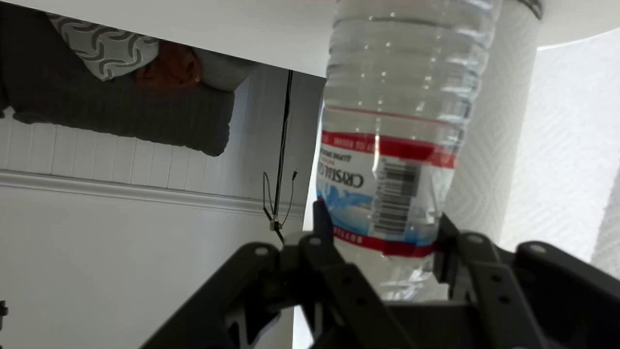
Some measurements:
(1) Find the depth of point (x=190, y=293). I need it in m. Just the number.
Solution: 1.8
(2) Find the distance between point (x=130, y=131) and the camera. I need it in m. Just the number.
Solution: 1.4
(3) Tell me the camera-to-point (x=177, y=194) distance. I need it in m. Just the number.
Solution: 1.8
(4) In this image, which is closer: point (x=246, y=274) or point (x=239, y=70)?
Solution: point (x=246, y=274)
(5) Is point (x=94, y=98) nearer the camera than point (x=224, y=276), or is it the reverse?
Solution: point (x=224, y=276)
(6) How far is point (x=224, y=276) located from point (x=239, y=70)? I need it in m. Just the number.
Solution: 1.1
